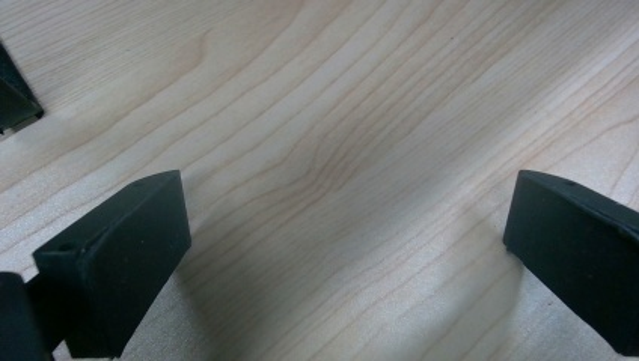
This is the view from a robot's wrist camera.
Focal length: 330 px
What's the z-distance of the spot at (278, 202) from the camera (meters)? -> Estimated at 0.126m.
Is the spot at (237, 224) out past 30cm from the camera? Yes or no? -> no
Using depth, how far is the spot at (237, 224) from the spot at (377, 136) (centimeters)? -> Roughly 6.7cm.
